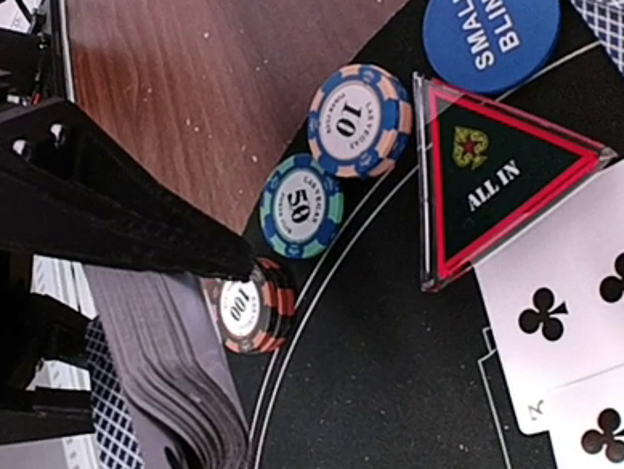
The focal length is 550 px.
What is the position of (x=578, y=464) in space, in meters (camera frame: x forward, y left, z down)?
(0.129, -0.074, 0.063)

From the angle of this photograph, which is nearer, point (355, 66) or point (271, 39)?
point (355, 66)

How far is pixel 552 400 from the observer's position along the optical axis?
0.452 ft

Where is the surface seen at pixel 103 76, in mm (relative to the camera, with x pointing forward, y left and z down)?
(372, 154, -118)

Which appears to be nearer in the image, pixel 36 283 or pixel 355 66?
pixel 355 66

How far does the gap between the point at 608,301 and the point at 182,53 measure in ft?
0.830

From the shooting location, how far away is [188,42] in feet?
0.944

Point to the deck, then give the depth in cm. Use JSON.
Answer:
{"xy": [162, 362], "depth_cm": 9.3}

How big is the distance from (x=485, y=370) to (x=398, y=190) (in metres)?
0.066

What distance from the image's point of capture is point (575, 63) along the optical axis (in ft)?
0.456

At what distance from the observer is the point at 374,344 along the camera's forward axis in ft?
0.605

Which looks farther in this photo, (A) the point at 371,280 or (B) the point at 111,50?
(B) the point at 111,50

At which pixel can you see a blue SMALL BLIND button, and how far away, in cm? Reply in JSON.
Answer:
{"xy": [491, 21], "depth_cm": 15.5}

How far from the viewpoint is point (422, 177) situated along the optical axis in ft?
0.555

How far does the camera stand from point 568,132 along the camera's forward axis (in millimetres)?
134

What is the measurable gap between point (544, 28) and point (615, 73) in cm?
2.5

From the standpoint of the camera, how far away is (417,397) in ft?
0.560

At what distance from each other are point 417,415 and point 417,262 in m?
0.050

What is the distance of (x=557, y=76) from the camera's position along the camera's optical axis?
14.3 centimetres
